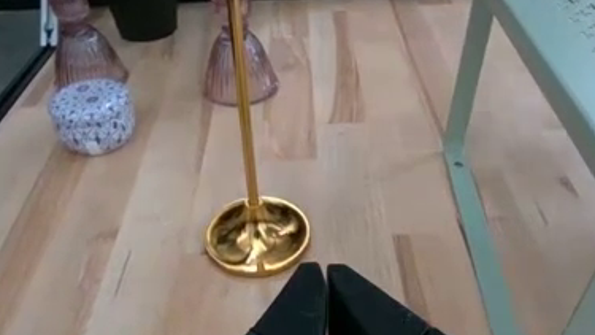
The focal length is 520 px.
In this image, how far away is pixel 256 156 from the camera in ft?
1.30

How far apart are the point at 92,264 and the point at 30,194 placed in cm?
9.4

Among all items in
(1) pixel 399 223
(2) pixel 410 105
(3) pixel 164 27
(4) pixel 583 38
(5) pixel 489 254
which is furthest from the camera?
(3) pixel 164 27

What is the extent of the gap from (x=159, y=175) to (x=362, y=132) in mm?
162

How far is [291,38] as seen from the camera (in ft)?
1.85

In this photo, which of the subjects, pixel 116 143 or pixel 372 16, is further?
pixel 372 16

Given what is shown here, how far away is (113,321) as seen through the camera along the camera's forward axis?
280mm

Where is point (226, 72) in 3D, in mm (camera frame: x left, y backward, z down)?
(62, -456, -82)

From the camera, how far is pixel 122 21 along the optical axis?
1.827 feet

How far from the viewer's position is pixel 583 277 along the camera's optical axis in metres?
0.29

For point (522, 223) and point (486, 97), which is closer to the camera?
point (522, 223)

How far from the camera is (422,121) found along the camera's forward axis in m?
0.43

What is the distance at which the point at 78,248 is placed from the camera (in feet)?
1.06

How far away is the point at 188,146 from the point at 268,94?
0.323 feet

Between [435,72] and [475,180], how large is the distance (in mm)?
160

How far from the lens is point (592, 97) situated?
19.0cm

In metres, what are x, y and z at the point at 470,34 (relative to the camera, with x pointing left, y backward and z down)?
(-0.111, -0.344, -0.085)

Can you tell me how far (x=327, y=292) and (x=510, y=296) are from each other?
23.2 centimetres

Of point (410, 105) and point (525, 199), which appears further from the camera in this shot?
point (410, 105)

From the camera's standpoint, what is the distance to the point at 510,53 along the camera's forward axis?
52.0 cm

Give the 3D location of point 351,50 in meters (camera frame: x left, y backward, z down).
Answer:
(-0.054, -0.537, -0.118)

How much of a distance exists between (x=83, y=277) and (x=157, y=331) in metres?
0.07

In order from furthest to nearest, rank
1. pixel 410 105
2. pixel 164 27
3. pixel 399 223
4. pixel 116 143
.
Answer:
1. pixel 164 27
2. pixel 410 105
3. pixel 116 143
4. pixel 399 223
